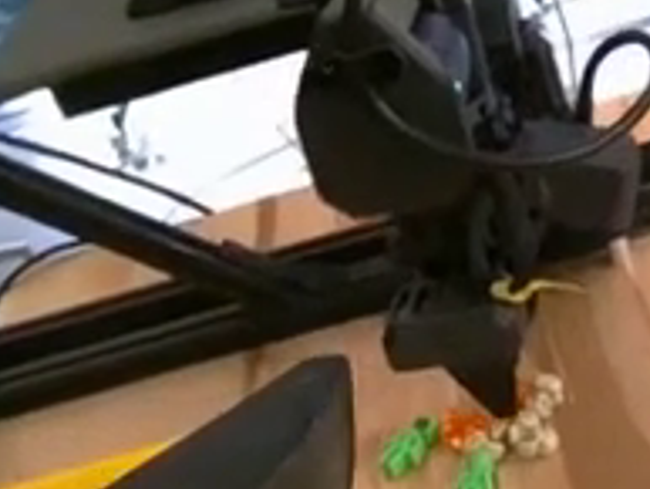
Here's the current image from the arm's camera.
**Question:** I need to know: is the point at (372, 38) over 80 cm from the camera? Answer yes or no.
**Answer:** no

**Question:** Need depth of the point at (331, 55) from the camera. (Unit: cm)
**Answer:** Roughly 38.8 cm.

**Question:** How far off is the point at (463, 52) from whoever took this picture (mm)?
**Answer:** It's about 425 mm away.

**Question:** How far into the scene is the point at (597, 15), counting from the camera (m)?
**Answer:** Approximately 2.992 m.

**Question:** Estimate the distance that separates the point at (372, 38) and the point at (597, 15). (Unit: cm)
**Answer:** Approximately 276.9 cm.

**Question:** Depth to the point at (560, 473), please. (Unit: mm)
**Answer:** Its depth is about 494 mm.

